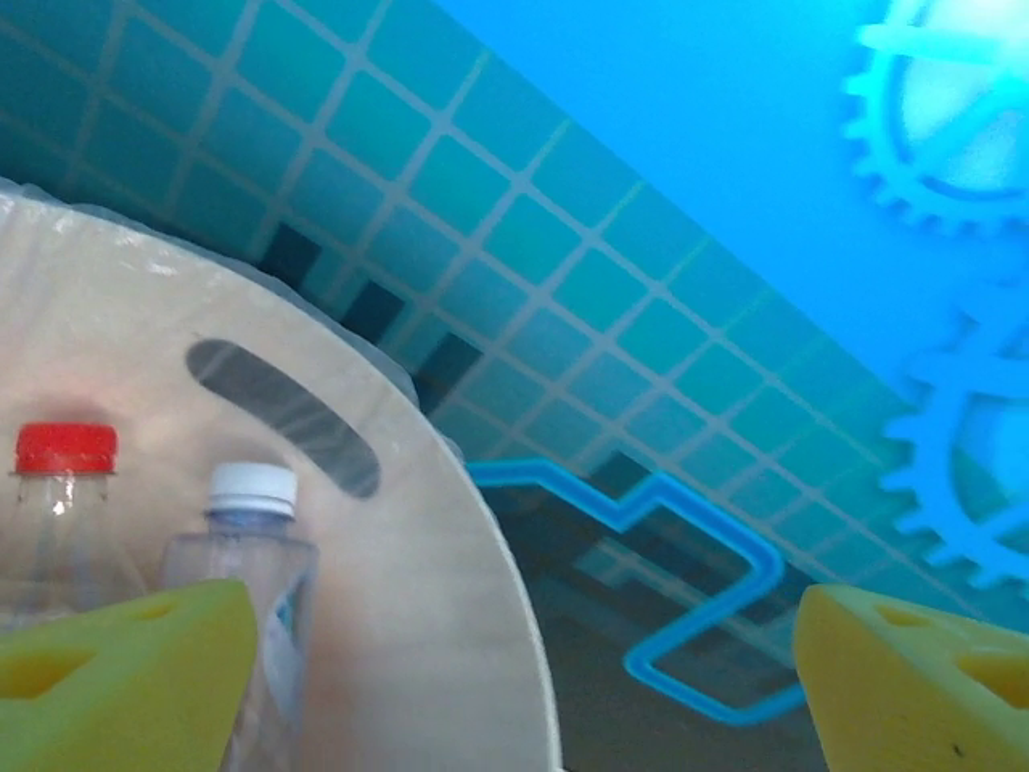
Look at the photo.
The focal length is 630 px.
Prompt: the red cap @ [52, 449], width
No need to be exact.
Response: about 2 cm

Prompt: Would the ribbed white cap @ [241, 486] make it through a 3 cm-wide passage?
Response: yes

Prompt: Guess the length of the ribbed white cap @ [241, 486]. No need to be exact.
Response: about 3 cm

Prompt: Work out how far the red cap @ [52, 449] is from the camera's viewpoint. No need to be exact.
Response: about 21 cm

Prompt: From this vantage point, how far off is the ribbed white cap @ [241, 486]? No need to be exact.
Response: about 24 cm

